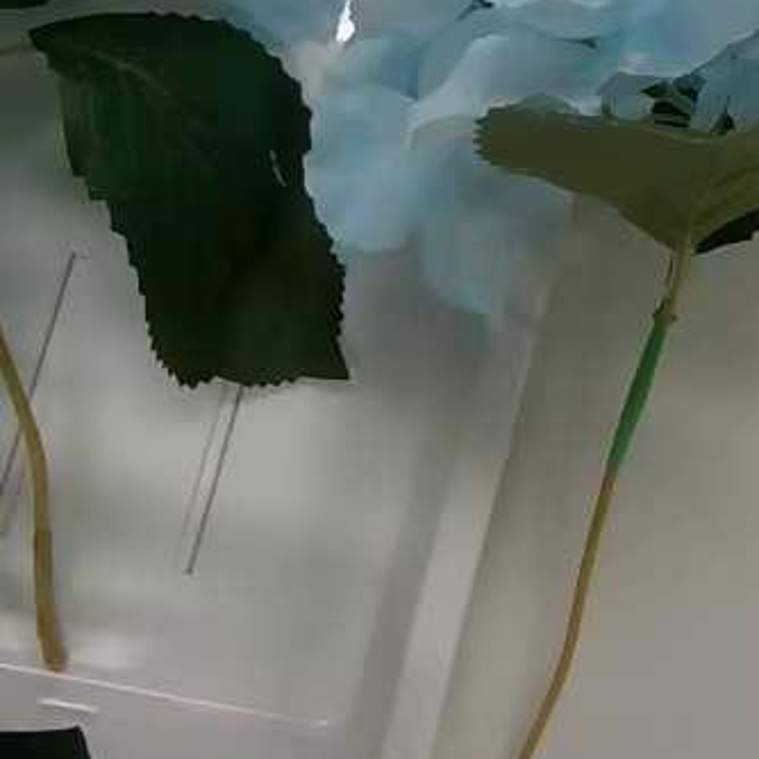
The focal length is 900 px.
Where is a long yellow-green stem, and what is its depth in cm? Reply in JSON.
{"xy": [653, 351], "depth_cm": 27.5}
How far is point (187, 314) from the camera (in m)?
0.207
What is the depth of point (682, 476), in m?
0.279
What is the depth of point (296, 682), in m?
0.247
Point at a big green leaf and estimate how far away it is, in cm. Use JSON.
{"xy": [201, 155], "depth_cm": 20.1}
